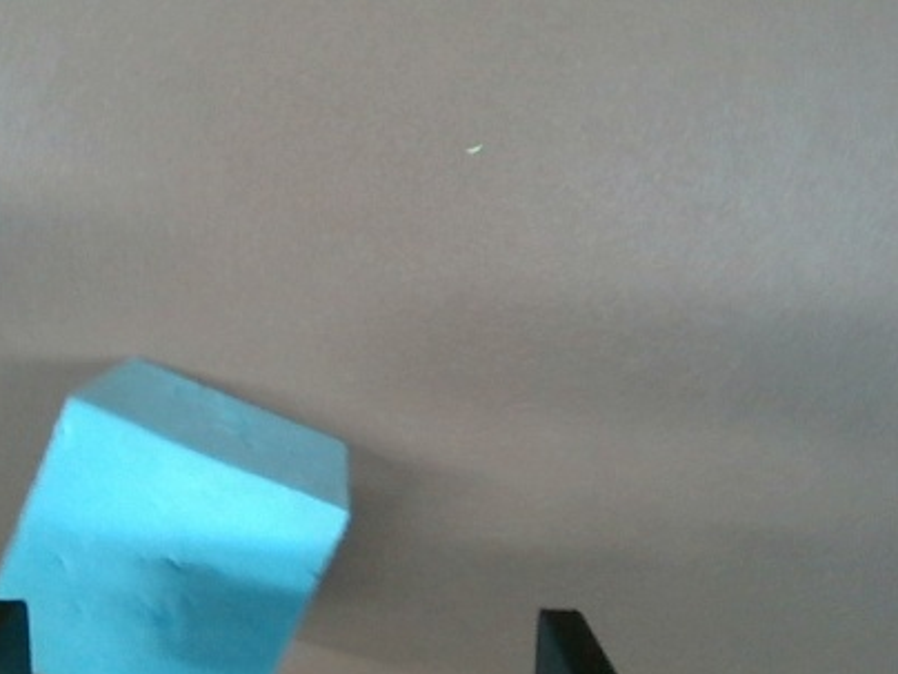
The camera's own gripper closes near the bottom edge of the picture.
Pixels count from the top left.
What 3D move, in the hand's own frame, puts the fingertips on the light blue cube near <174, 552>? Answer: Left: 0.9 inches, up: 0.6 inches and forward: 0.5 inches
